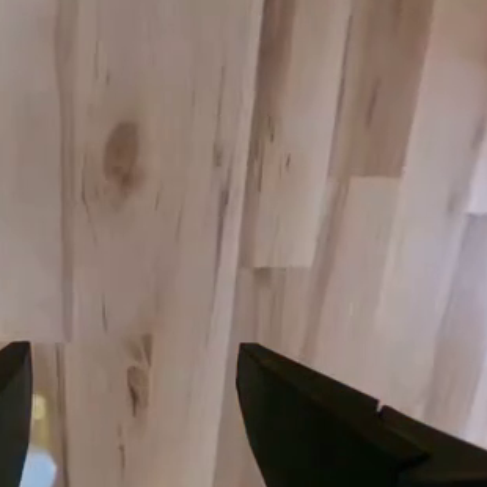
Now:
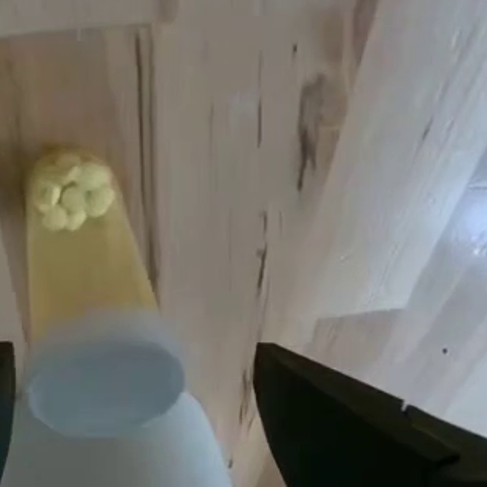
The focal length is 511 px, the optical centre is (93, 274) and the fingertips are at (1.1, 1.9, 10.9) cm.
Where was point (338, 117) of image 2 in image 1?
[145, 384]
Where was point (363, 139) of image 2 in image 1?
[160, 394]
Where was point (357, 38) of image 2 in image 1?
[146, 352]
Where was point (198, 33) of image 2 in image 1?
[81, 347]
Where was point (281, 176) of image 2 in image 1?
[124, 408]
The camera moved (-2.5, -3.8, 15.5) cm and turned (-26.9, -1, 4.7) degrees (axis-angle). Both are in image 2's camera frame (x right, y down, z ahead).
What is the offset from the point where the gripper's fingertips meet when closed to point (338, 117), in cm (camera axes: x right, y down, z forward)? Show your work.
Same point in image 1: (145, 384)
Lens distortion: small
Corrected for the turn = (145, 384) rotated by (26.9, 1, -4.7) degrees = (154, 135)
Shift in x = 154 - 338 = -184 px
Pixels from centre = 154 - 93 = 61 px
Depth = (focal length × move right - pixels from centre × move ahead) / shift = (511 × (-2.5) - 61 × 15.5) / (-184) = (-1277.5 - 945.5) / (-184) = -2223 / (-184) = 12.1 cm
Right of the camera = (x - centre x) × depth / focal length = (338 - 93) × 12.1 / 511 = 5.8 cm
Down from the camera = (y - centre y) × depth / focal length = (117 - 274) × 12.1 / 511 = -3.7 cm
Offset = (right, down, depth) - fingertips = (5.8, -3.7, 12.1) - (1.1, 1.9, 10.9) = (4.7, -5.6, 1.2) cm
Between the fingers? no
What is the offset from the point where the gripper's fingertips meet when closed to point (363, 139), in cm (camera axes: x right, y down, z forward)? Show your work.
Same point in image 1: (160, 394)
Lens distortion: small
Corrected for the turn = (160, 394) rotated by (26.9, 1, -4.7) degrees = (169, 143)
Shift in x = 169 - 363 = -194 px
Pixels from centre = 169 - 93 = 76 px
Depth = (focal length × move right - pixels from centre × move ahead) / shift = (511 × (-2.5) - 76 × 15.5) / (-194) = (-1277.5 - 1178) / (-194) = -2455.5 / (-194) = 12.7 cm
Right of the camera = (x - centre x) × depth / focal length = (363 - 93) × 12.7 / 511 = 6.7 cm
Down from the camera = (y - centre y) × depth / focal length = (139 - 274) × 12.7 / 511 = -3.4 cm
Offset = (right, down, depth) - fingertips = (6.7, -3.4, 12.7) - (1.1, 1.9, 10.9) = (5.6, -5.3, 1.8) cm
Between the fingers? no
